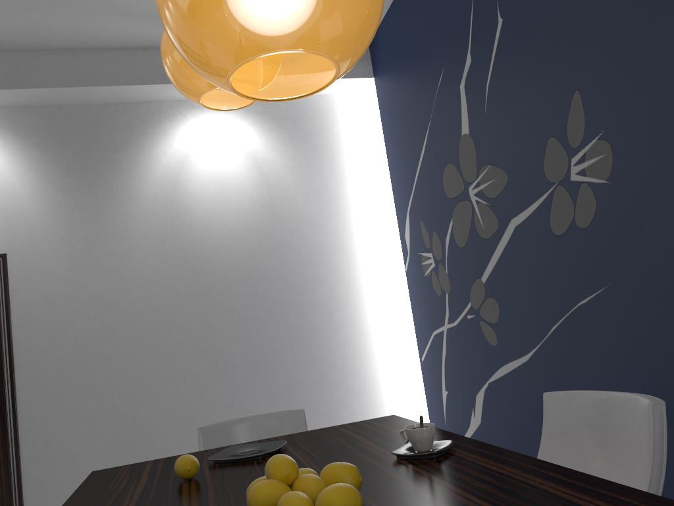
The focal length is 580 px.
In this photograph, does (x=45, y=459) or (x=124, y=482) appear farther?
(x=45, y=459)

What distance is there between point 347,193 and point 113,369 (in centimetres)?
233

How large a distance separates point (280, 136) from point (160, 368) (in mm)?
2125

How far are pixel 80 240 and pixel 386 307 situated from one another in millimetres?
2483

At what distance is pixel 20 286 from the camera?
4296 millimetres

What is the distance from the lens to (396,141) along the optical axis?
180 inches

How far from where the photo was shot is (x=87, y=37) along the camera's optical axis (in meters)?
4.24

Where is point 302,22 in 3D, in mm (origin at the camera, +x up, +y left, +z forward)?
(313, 47, 793)

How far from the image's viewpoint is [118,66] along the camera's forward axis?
444 centimetres

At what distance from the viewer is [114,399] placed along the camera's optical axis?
4.32 meters

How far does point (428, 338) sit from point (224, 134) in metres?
2.34

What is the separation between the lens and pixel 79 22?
4051mm

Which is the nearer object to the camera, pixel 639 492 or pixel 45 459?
pixel 639 492

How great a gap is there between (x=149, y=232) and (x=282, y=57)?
3.75 meters

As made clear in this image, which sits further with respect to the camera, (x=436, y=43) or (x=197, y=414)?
(x=197, y=414)

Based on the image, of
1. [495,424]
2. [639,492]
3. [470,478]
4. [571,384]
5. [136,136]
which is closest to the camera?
[639,492]

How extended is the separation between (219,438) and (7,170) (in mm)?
2990

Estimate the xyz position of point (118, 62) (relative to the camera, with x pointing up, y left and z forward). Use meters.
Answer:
(1.44, 1.66, 4.44)

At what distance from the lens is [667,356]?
7.16 ft

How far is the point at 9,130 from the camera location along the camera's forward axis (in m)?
4.46

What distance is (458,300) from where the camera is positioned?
3.83 metres

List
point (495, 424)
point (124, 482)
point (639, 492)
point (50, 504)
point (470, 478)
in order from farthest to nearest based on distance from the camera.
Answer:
point (50, 504) → point (495, 424) → point (124, 482) → point (470, 478) → point (639, 492)

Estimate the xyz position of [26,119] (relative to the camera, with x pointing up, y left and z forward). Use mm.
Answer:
(1028, 2394, 4503)
